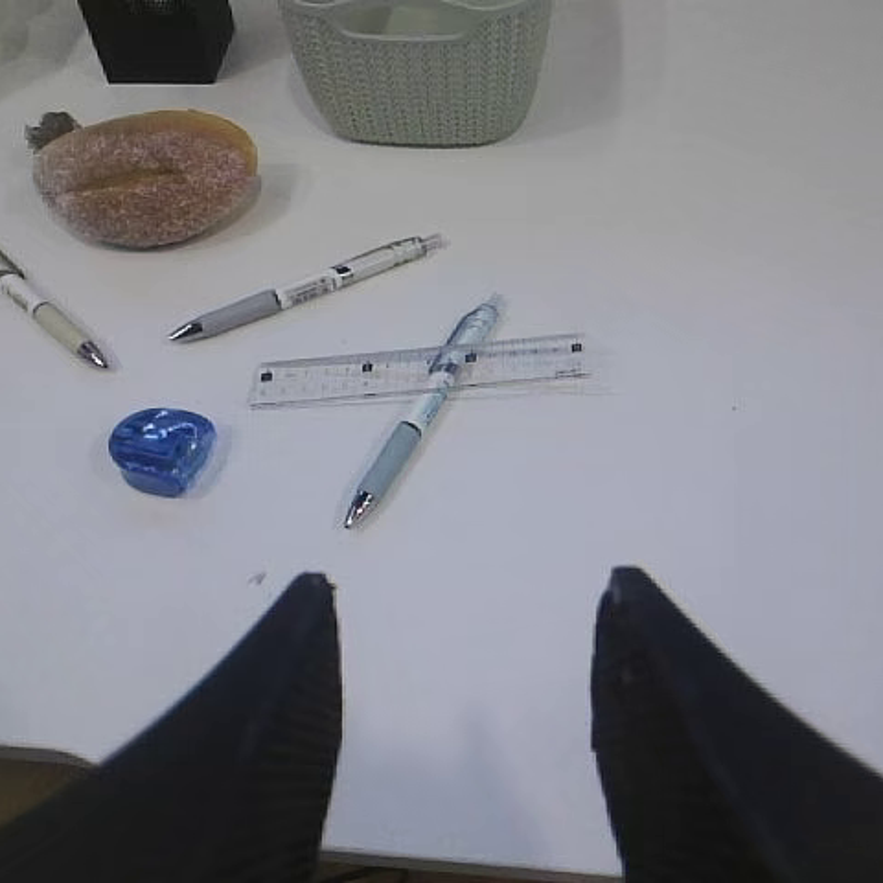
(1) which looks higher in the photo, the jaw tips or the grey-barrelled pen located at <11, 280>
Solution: the grey-barrelled pen located at <11, 280>
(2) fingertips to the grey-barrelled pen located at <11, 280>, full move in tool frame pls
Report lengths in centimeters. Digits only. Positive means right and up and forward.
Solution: (-22.4, -6.1, 35.9)
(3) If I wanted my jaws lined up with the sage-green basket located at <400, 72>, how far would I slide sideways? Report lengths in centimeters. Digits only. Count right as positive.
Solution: -2.6
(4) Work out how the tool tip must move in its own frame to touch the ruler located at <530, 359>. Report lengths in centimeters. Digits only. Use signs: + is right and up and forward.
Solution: (3.8, -8.4, 30.1)
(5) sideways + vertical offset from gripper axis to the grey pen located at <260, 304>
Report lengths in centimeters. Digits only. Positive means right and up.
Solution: (-9.5, -6.8)
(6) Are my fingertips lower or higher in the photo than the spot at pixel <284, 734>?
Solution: higher
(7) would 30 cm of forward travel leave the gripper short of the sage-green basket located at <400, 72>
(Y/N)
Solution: Y
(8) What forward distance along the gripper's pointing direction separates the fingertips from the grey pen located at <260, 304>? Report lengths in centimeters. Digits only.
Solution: 33.7
